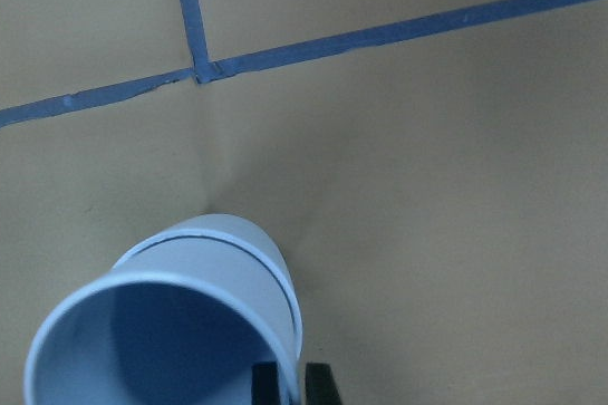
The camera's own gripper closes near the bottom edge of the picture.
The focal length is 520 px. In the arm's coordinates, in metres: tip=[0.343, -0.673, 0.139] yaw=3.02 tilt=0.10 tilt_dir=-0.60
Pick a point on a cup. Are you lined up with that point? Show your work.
Cup: pixel (145, 356)
Spot straight below the gripper: (296, 317)
Error right in the picture ≈ -0.060 m
Error up in the picture ≈ -0.003 m
Picture right, in the arm's axes = (cos(yaw), sin(yaw)) = (cos(3.02), sin(3.02)) = (-0.993, 0.121)
Picture up, in the arm's axes = (-sin(yaw), cos(yaw)) = (-0.121, -0.993)
Move = error right × picture right + error up × picture up = -0.060 × (-0.993, 0.121) + (-0.003) × (-0.121, -0.993) = (0.060, -0.004) m
Goal = tip + move = (0.343, -0.673) + (0.060, -0.004) = (0.403, -0.677) m
Length of the move = √(0.060² + (-0.004)²) = 0.060 m
Lined up (within 0.02 m)? 0.060 ≥ 0.02, so no
